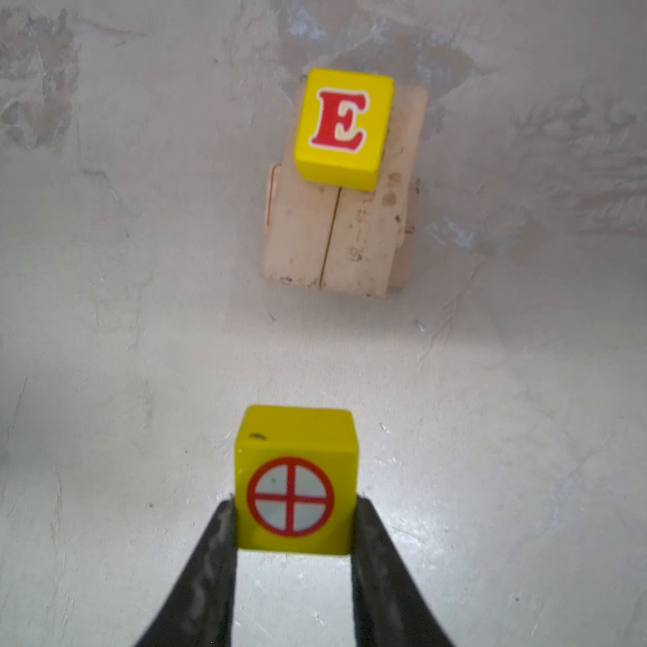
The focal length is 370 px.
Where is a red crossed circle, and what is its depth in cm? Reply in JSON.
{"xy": [290, 461], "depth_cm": 8.5}
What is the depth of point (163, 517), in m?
0.216
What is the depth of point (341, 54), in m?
0.195
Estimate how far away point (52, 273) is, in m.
0.227
